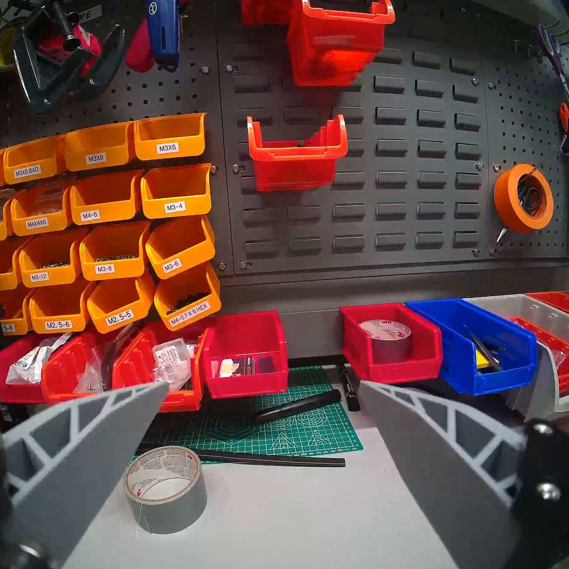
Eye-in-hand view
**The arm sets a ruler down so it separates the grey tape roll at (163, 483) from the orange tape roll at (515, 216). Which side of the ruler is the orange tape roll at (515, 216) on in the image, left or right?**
Right.

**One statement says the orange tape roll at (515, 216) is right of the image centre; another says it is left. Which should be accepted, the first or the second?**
The first.

